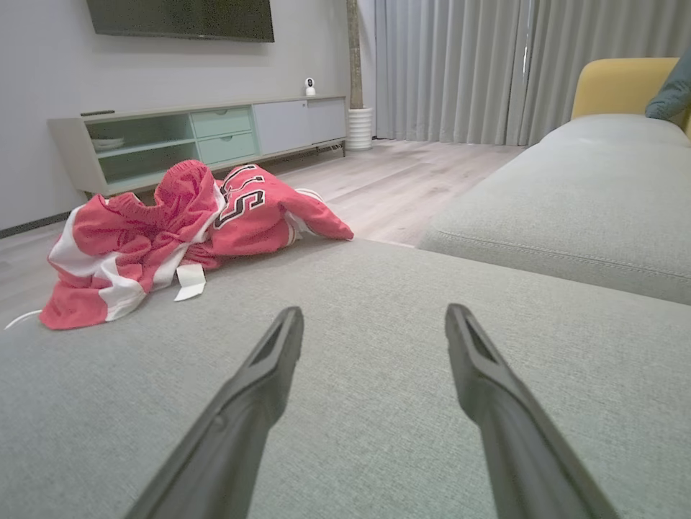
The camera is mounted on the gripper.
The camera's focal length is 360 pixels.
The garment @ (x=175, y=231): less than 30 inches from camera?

yes

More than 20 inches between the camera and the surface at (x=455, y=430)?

no

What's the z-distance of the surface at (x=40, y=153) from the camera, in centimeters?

188.0 centimeters

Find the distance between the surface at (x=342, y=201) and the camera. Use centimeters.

201.1 centimeters

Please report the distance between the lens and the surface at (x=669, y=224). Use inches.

19.3 inches

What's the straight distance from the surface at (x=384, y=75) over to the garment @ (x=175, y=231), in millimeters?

4093 millimeters

